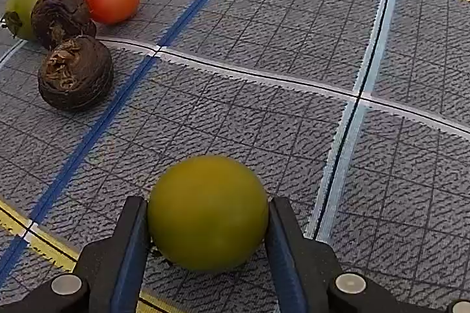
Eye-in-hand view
With the dark brown fruit at (76, 73) as reference, answer right or left: where is the green fruit at (209, 205) in the image?
right
Imagine the robot picked up the green fruit at (209, 205) and placed it at the dark brown fruit at (76, 73). Would it have moved the object closer to the camera or farther from the camera?
farther
In the image, to move the dark brown fruit at (76, 73) to the green fruit at (209, 205), is the direction down or up?
down
Is the green fruit at (209, 205) narrower than a width of 1.5 centimeters?
no
